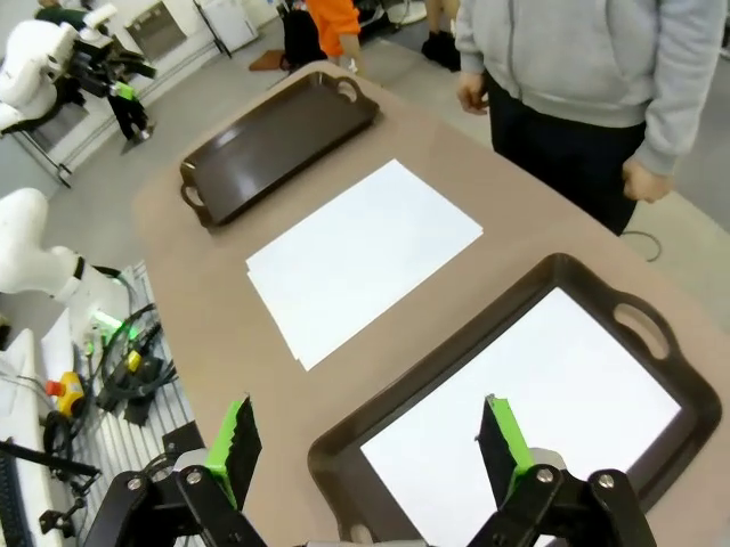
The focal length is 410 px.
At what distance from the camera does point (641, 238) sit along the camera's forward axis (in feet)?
4.381

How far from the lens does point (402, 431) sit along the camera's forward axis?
1.423ft

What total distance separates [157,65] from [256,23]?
3.762 feet

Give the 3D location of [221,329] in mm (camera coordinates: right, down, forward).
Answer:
(-218, 67, 593)

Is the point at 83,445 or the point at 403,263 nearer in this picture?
the point at 403,263

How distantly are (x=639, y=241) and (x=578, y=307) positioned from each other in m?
1.216

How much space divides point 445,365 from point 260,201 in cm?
45.2

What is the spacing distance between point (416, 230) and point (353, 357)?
0.654 feet

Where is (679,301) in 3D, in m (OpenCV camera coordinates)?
(0.381, 0.019, 0.400)

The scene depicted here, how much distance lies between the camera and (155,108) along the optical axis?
11.735 ft

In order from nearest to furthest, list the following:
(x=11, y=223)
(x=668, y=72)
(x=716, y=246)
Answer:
(x=668, y=72)
(x=11, y=223)
(x=716, y=246)

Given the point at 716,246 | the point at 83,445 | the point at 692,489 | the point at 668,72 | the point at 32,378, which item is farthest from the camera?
the point at 716,246

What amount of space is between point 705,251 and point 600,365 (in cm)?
135.4

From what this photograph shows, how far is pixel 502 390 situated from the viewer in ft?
1.387

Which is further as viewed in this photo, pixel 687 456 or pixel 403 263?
pixel 403 263

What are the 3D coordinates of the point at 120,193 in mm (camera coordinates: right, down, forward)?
(-1986, -746, 2860)

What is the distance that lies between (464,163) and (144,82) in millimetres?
4295

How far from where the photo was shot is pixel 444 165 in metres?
0.623

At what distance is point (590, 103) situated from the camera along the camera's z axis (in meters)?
0.540

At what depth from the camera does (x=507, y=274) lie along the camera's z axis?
0.496m

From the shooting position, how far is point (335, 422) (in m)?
0.469

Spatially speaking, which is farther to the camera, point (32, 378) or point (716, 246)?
point (716, 246)

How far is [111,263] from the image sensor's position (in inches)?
93.45
